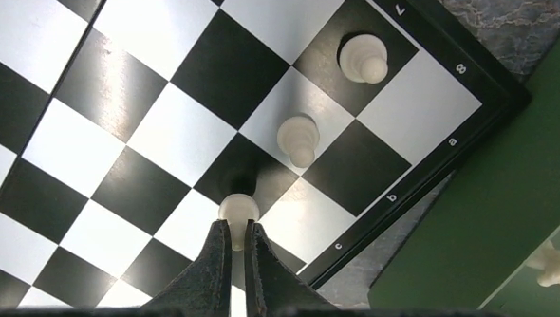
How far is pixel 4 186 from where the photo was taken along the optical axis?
16.2 cm

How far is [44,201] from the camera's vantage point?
0.545ft

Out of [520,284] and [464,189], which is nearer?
[464,189]

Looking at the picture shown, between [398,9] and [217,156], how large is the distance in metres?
0.082

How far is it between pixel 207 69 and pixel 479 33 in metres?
0.103

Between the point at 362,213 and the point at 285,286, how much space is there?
0.095 metres

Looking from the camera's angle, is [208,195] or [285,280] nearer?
[285,280]

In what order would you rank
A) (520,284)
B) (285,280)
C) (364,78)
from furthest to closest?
(520,284)
(364,78)
(285,280)

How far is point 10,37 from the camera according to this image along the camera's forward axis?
138mm

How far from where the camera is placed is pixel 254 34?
143 millimetres

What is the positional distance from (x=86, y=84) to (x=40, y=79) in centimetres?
1.7

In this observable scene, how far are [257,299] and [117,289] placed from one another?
13.7cm

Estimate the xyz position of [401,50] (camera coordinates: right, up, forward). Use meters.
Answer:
(0.041, 0.037, 0.148)

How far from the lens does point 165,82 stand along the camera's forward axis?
0.485ft

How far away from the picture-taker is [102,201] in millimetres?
167

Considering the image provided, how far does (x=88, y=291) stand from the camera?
0.617 ft

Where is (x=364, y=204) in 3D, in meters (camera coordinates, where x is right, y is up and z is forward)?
(0.035, -0.020, 0.174)

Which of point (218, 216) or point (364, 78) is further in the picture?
point (218, 216)

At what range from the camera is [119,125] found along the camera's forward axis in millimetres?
154

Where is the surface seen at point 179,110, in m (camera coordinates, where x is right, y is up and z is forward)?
(-0.038, 0.018, 0.153)

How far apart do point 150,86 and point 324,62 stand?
0.063 m

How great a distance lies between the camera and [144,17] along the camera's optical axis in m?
0.139

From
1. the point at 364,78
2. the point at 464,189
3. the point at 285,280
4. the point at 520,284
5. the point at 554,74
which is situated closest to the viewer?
the point at 285,280
